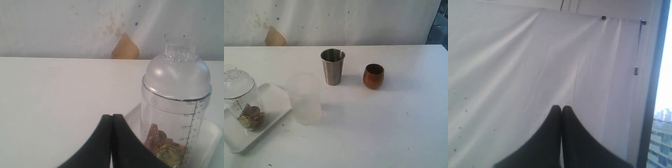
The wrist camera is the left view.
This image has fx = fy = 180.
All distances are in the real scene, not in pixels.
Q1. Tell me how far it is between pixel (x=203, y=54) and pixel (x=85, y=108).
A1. 54.7cm

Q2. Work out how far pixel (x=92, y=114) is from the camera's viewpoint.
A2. 43.7cm

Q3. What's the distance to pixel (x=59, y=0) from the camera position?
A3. 61.8cm

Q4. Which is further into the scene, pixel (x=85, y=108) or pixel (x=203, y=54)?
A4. Pixel (x=203, y=54)

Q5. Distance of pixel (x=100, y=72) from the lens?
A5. 63.0cm

